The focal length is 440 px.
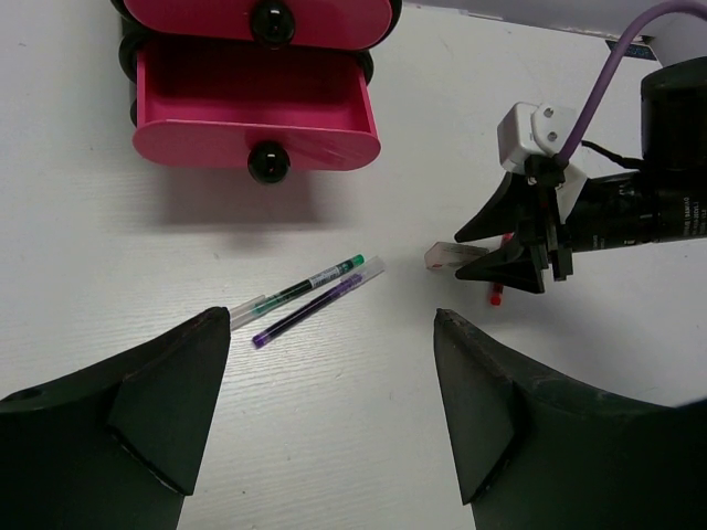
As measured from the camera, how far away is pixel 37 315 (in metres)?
0.31

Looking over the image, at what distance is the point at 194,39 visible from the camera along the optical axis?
0.34m

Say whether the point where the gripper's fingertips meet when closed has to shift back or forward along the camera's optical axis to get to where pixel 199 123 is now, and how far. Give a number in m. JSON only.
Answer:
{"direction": "forward", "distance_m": 0.130}

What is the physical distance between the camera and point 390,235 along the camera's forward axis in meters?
0.43

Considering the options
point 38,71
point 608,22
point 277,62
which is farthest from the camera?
point 608,22

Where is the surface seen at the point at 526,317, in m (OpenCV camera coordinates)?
(0.186, 0.050, 0.443)

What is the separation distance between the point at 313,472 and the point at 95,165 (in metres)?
0.31

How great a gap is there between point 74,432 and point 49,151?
1.256ft

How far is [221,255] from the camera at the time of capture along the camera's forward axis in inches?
14.67

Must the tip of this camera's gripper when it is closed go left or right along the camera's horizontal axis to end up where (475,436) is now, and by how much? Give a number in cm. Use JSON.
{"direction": "right", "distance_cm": 3.6}

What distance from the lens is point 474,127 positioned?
0.53 metres

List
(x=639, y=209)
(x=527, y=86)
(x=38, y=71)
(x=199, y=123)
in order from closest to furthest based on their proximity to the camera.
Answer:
(x=199, y=123) → (x=639, y=209) → (x=38, y=71) → (x=527, y=86)

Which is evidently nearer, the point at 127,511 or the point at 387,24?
the point at 127,511

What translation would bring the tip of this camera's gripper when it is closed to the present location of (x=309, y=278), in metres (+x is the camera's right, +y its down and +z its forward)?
(-0.026, -0.008, 0.230)

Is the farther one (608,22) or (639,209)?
(608,22)

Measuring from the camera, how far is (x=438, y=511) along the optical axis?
1.127 ft

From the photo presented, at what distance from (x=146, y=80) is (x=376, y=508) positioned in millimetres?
358

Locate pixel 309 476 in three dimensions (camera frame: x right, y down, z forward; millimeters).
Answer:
(-27, 157, 326)

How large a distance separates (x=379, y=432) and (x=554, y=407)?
31.1 cm

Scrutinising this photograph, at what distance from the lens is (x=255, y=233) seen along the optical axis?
1.280 feet

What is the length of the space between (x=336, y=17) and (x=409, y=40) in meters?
0.30

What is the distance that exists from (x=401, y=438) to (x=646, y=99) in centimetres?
30.1

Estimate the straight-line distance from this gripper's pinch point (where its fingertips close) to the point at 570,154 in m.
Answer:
0.21

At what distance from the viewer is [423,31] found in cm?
57.8

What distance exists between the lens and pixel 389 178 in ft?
1.51

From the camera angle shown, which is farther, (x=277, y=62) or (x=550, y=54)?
(x=550, y=54)

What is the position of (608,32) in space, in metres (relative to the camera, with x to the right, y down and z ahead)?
(0.458, -0.413, 0.747)
